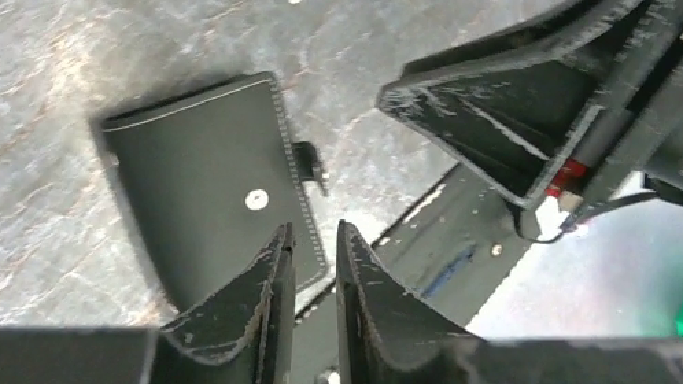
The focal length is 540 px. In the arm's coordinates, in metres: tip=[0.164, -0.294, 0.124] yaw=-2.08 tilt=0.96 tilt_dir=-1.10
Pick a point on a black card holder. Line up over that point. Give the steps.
Black card holder: at (206, 163)
Spot straight below the gripper: (171, 194)
Offset right in the image ≈ 0.016 m
Offset up in the image ≈ 0.013 m
Image right, in the arm's axes = (cos(yaw), sin(yaw)) = (cos(-2.08), sin(-2.08)) = (-0.487, -0.873)
Image up, in the arm's axes = (-sin(yaw), cos(yaw)) = (0.873, -0.487)
Move = offset right × image right + offset up × image up = 0.016 × (-0.487, -0.873) + 0.013 × (0.873, -0.487) = (0.004, -0.020) m
New position = tip + move = (0.164, -0.294) + (0.004, -0.020) = (0.168, -0.314) m
Distance to move = √(0.004² + (-0.020)²) = 0.02040 m
Lined up before the move (within 0.02 m)? 0.02040 ≥ 0.02, so no
